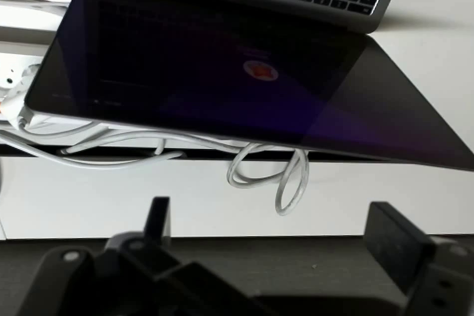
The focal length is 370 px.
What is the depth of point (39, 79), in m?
0.21
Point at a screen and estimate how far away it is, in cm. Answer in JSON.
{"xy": [199, 79], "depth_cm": 25.3}
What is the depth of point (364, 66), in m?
0.33
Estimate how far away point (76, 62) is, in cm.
23.4
